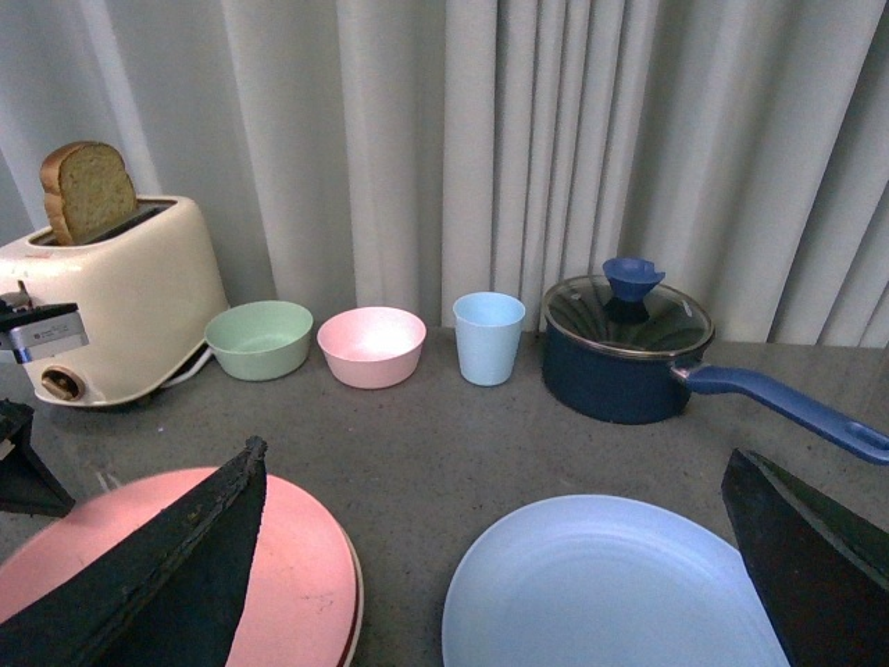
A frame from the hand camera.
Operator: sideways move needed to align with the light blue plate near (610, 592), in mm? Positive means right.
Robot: +106
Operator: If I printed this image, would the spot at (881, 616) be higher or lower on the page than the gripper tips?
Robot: lower
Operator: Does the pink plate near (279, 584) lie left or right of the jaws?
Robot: left
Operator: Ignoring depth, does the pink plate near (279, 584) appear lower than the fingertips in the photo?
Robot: yes
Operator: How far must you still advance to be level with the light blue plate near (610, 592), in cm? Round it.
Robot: 17
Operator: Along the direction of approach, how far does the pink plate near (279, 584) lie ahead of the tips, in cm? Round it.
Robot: 16
